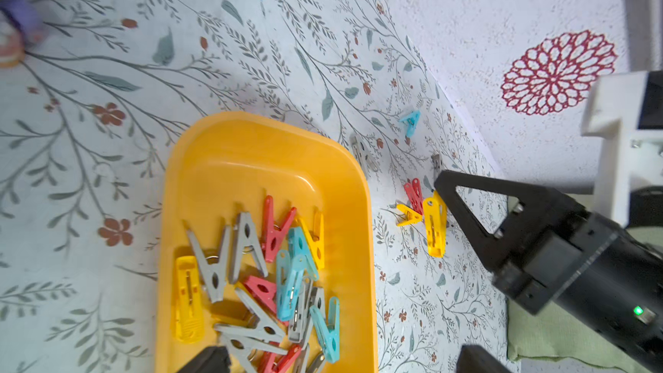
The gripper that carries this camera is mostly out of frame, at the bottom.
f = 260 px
Query: How far is the teal clothespin seen at 328,331 beyond where the jaws currently end, along the gripper axis, in inches? Just the number.
Result: 4.3
Query: I'd like the distance from the camera to the grey clothespin seen at 213,272. In inches, please. Just the number.
Result: 7.7
Query: is the grey clothespin seen at 213,272 on the gripper's right side
Result: No.
Query: distance left right from fingers to the teal clothespin seen at 328,331, in inches?
Result: 0.8 left
